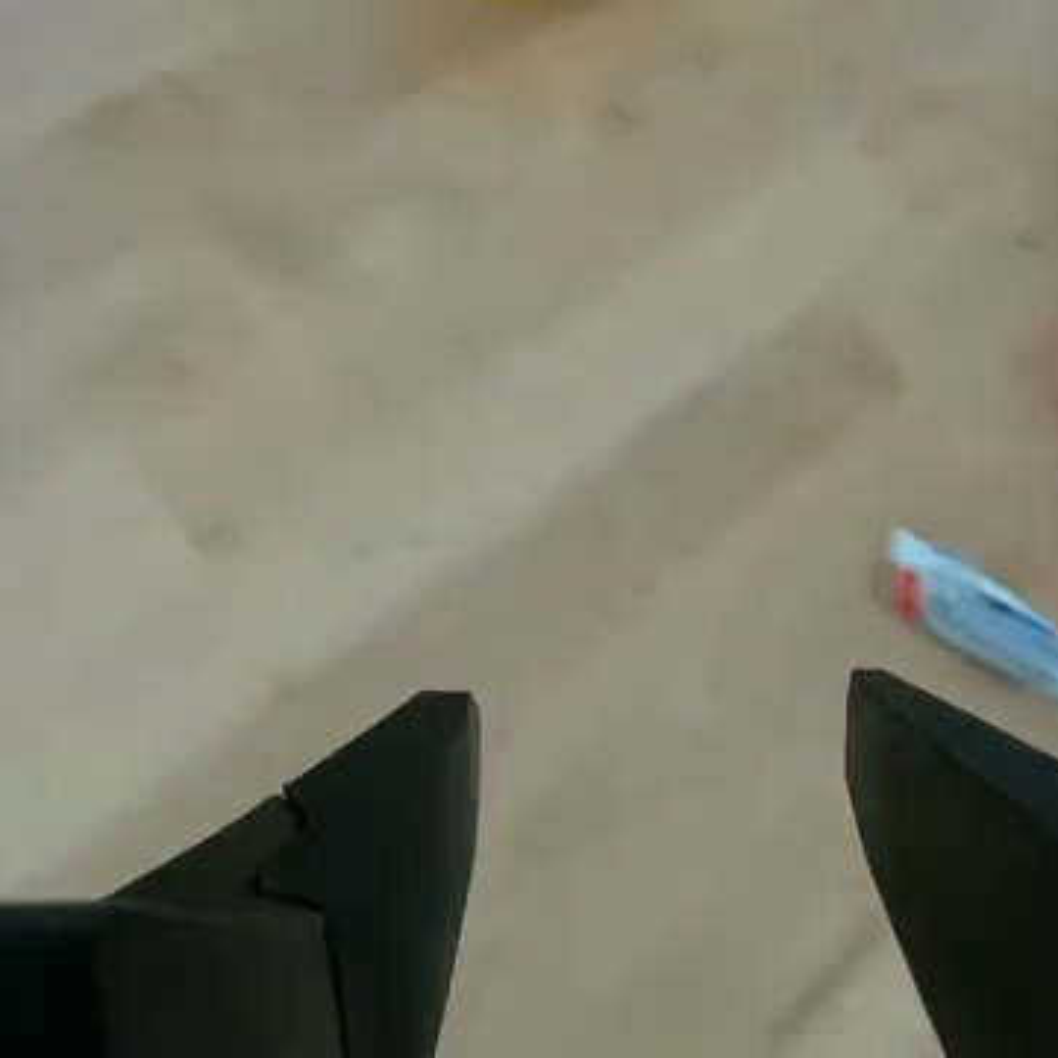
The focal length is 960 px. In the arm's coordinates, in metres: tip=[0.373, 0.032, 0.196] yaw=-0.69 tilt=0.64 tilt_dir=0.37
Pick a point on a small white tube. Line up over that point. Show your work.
Small white tube: pixel (950, 598)
Spot straight below the gripper: (382, 722)
Error right in the image ≈ 0.201 m
Error up in the image ≈ 0.045 m
Image right, in the arm's axes = (cos(yaw), sin(yaw)) = (cos(-0.69), sin(-0.69)) = (0.771, -0.637)
Image up, in the arm's axes = (-sin(yaw), cos(yaw)) = (0.637, 0.771)
Move = error right × image right + error up × image up = 0.201 × (0.771, -0.637) + 0.045 × (0.637, 0.771) = (0.184, -0.093) m
Goal = tip + move = (0.373, 0.032) + (0.184, -0.093) = (0.557, -0.061) m
Length of the move = √(0.184² + (-0.093)²) = 0.206 m
Already lined up (within 0.02 m)? 0.206 ≥ 0.02, so no
